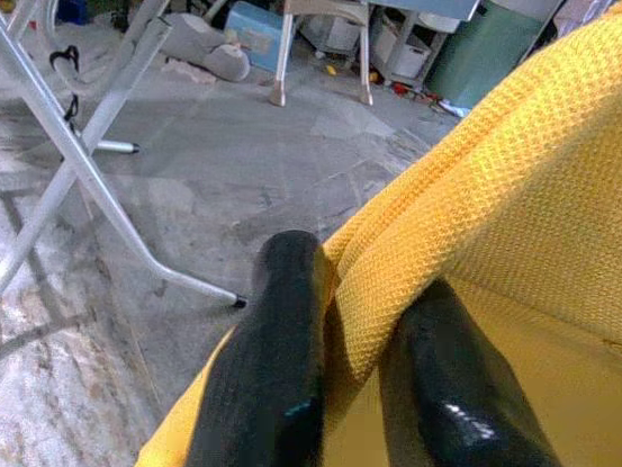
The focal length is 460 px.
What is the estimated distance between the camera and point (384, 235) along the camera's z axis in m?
0.07

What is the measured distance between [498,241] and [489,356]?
29mm

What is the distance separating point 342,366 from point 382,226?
0.03 metres

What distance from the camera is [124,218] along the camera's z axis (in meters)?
0.72

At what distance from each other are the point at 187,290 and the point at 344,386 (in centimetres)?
94.1

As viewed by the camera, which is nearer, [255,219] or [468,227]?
[468,227]

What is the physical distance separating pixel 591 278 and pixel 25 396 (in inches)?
33.67

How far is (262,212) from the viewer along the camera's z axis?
4.075 ft

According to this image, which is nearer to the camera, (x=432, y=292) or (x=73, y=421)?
(x=432, y=292)

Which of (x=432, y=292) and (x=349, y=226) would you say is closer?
(x=432, y=292)

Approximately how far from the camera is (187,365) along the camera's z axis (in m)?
0.86

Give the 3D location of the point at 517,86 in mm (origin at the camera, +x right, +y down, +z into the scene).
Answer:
(29, -21, 64)

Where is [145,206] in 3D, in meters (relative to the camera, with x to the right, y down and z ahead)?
(-0.401, -0.065, 1.094)

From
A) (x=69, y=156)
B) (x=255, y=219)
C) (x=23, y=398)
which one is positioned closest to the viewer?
(x=69, y=156)

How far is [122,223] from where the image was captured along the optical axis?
2.360 ft

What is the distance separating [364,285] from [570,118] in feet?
0.12

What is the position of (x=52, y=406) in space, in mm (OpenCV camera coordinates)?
(-417, 279, 725)

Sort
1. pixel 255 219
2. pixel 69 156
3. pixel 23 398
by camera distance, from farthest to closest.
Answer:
pixel 255 219 → pixel 23 398 → pixel 69 156

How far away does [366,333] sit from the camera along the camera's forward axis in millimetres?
69

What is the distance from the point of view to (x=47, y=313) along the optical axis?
2.711ft

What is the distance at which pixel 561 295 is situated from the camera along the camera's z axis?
0.09 meters

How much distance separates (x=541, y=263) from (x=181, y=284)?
86.5 cm

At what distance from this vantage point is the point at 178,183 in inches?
47.04
